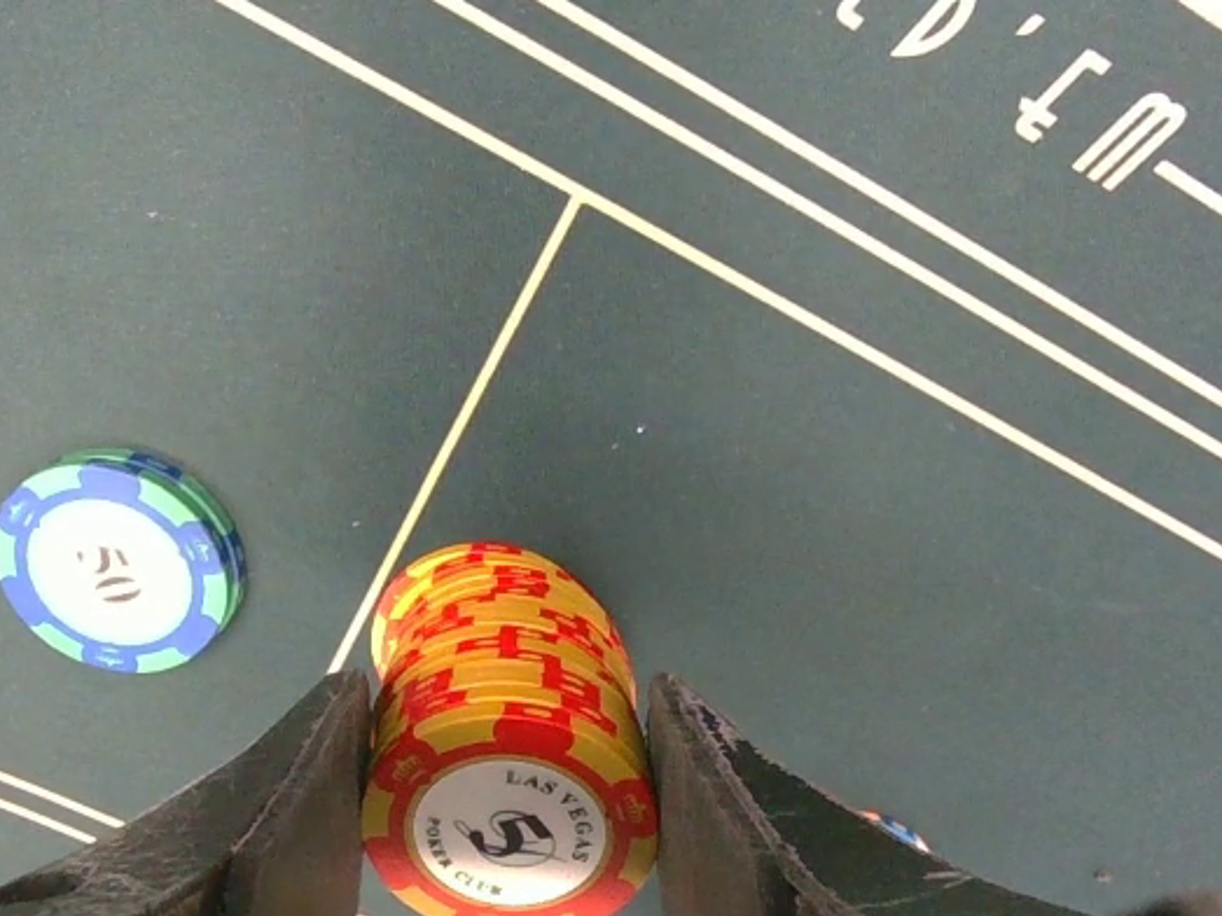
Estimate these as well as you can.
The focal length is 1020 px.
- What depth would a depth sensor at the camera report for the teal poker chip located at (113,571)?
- 6.6 inches
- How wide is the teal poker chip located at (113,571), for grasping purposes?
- 1.5 inches
